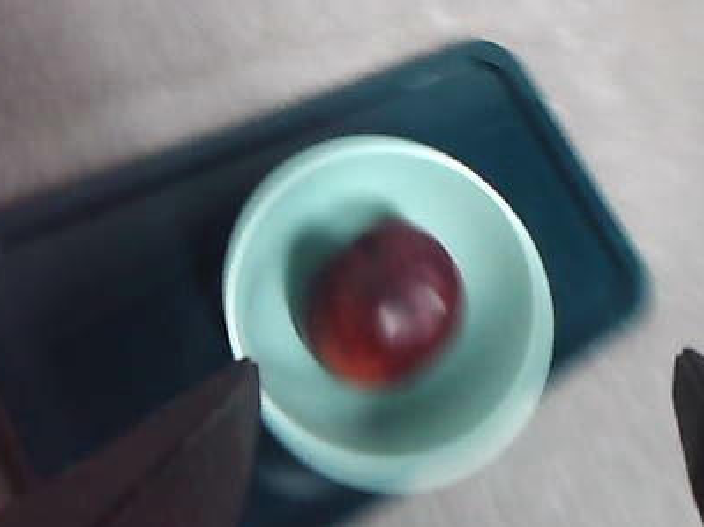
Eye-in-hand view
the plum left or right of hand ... Left.
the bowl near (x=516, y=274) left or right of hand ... Right.
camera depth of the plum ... 11.5 inches.
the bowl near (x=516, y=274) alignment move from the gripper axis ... Right by 0.7 inches, then down by 3.1 inches.
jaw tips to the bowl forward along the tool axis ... 7.4 inches.
